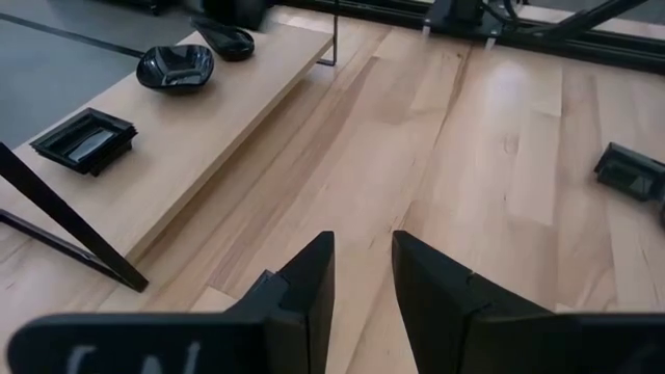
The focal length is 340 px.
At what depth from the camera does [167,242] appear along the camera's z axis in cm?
31.7

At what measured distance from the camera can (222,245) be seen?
314mm

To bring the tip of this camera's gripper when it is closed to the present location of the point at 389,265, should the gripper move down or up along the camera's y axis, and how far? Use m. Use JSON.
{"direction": "down", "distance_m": 0.049}

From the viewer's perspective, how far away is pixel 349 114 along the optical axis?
44.0cm

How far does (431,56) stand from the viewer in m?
0.53

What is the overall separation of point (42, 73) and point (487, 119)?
8.941ft

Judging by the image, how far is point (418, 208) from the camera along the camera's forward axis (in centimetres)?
34.2

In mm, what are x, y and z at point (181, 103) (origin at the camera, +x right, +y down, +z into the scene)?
(-175, -98, 381)

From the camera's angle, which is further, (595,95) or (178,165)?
(595,95)

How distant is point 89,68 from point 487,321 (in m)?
2.75

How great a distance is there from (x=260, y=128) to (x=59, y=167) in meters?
0.21

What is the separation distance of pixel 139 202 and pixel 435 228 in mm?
271

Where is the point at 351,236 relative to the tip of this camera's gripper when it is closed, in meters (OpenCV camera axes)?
(0.006, 0.025, 0.212)

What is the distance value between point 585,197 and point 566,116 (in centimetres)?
14.2

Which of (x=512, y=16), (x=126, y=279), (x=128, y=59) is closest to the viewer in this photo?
(x=126, y=279)

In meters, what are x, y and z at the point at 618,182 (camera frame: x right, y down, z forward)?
(0.299, -0.008, 0.351)

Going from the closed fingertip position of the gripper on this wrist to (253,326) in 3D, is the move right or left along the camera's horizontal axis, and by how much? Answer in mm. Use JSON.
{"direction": "left", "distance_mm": 19}

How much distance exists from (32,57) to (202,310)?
2.91 m

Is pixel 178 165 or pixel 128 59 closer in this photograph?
pixel 178 165

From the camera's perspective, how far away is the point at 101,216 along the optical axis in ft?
0.92

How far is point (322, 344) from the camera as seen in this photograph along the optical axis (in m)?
0.07

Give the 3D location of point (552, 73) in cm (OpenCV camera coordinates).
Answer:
(32.8, -17.6, 50.3)

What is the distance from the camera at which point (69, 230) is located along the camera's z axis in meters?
0.21

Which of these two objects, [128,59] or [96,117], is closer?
[96,117]

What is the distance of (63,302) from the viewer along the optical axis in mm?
278

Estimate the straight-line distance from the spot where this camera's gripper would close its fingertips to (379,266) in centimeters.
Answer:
20.0

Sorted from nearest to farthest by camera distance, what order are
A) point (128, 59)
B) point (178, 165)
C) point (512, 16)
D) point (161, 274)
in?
point (161, 274)
point (178, 165)
point (512, 16)
point (128, 59)
